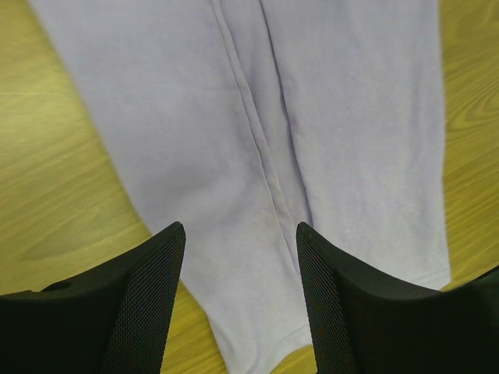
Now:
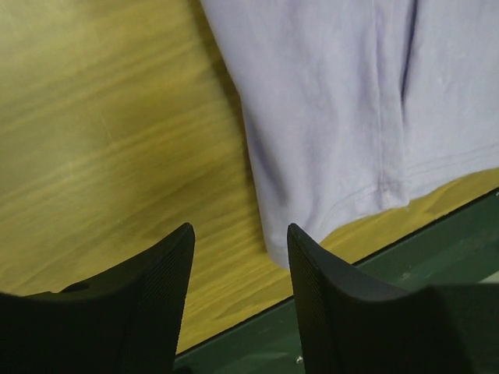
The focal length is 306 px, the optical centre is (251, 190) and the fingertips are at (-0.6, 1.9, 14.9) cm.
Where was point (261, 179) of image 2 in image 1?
[217, 334]
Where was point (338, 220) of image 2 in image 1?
[286, 351]
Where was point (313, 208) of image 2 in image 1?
[259, 350]
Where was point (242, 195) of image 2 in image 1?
[208, 342]
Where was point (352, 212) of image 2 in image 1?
[297, 343]
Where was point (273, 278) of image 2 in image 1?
out of view
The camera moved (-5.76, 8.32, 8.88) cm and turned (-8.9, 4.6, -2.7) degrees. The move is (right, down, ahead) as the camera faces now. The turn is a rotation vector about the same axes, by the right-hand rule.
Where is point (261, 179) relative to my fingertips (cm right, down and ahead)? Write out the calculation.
Match in image 1: (217, 334)
Lens distortion: small
Without the rotation = (217, 334) rotated by (8.9, -4.6, 2.7) degrees = (189, 279)
Shift in y = 279 - 179 = 100 px
Pixels from centre = 279 - 190 = 89 px
Depth = (focal length × move down - pixels from centre × move ahead) / shift = (306 × 8.32 - 89 × 8.88) / 100 = (2545.92 - 790.32) / 100 = 1755.6 / 100 = 17.6 cm
Right of the camera = (x - centre x) × depth / focal length = (261 - 251) × 17.6 / 306 = 0.6 cm
Down from the camera = (y - centre y) × depth / focal length = (179 - 190) × 17.6 / 306 = -0.6 cm
From the fingertips = (right, down, depth) - fingertips = (0.6, -0.6, 17.6) - (-0.6, 1.9, 14.9) = (1.2, -2.5, 2.7) cm
Would the fingertips close on that exact spot? no
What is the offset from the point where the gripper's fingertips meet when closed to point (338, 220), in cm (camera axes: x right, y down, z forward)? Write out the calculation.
Match in image 1: (286, 351)
Lens distortion: small
Without the rotation = (286, 351) rotated by (8.9, -4.6, 2.7) degrees = (254, 295)
Shift in x = 254 - 338 = -84 px
Pixels from centre = 254 - 251 = 3 px
Depth = (focal length × move right - pixels from centre × move ahead) / shift = (306 × (-5.76) - 3 × 8.88) / (-84) = (-1762.56 - 26.64) / (-84) = -1789.2 / (-84) = 21.3 cm
Right of the camera = (x - centre x) × depth / focal length = (338 - 251) × 21.3 / 306 = 6.1 cm
Down from the camera = (y - centre y) × depth / focal length = (220 - 190) × 21.3 / 306 = 2.1 cm
From the fingertips = (right, down, depth) - fingertips = (6.1, 2.1, 21.3) - (-0.6, 1.9, 14.9) = (6.7, 0.2, 6.4) cm
Would the fingertips close on that exact spot? no
